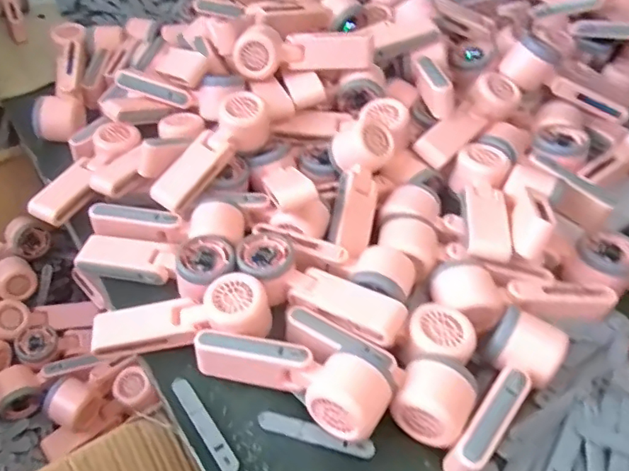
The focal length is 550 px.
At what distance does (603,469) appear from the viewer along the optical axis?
48.9 cm

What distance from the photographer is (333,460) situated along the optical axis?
46.1 centimetres

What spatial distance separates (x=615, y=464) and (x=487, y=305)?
15.4 cm

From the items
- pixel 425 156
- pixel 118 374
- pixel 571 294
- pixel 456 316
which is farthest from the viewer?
pixel 118 374

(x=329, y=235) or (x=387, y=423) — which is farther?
(x=329, y=235)

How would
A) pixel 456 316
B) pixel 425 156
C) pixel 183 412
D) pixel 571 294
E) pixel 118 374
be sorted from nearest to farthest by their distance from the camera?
1. pixel 183 412
2. pixel 456 316
3. pixel 571 294
4. pixel 425 156
5. pixel 118 374

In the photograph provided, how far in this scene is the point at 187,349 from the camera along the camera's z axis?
0.497 m

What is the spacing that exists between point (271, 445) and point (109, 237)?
0.267 meters

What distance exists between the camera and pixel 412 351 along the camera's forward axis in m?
0.501

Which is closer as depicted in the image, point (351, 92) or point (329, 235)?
point (329, 235)

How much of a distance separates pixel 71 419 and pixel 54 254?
27.9 cm

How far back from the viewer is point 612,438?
1.647 ft

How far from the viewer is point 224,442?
0.454 m

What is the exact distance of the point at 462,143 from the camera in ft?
2.191

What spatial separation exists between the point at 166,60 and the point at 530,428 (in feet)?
1.888

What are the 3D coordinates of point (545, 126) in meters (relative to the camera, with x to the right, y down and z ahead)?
(0.273, -0.132, 0.713)

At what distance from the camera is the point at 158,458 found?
0.514m

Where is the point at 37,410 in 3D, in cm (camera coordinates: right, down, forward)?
(-38.0, 24.1, 70.6)

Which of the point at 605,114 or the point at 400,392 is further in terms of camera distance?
the point at 605,114

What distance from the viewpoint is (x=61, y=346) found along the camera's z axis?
0.734 m

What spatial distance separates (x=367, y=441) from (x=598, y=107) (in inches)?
21.35

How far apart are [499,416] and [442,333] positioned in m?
0.077

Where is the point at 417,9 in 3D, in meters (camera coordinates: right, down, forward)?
(0.132, -0.303, 0.756)
